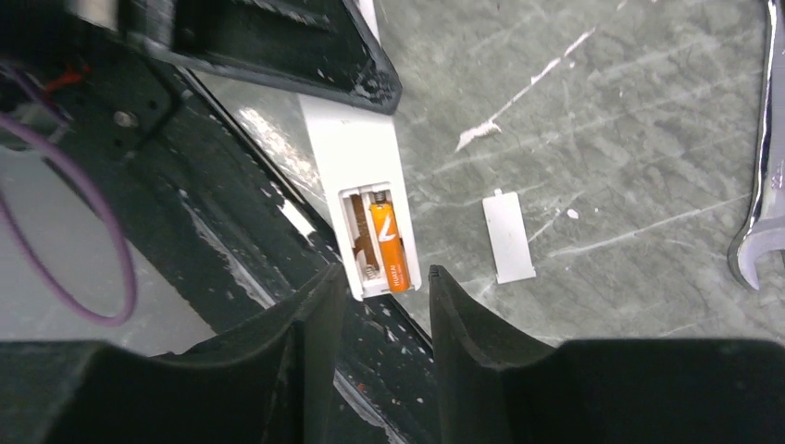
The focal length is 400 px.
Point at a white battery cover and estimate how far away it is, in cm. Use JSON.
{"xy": [508, 237], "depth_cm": 27.5}
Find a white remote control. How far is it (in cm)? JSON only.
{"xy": [356, 148], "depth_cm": 16.4}
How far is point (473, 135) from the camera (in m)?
0.270
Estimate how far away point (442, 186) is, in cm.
27.8
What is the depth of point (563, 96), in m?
0.260
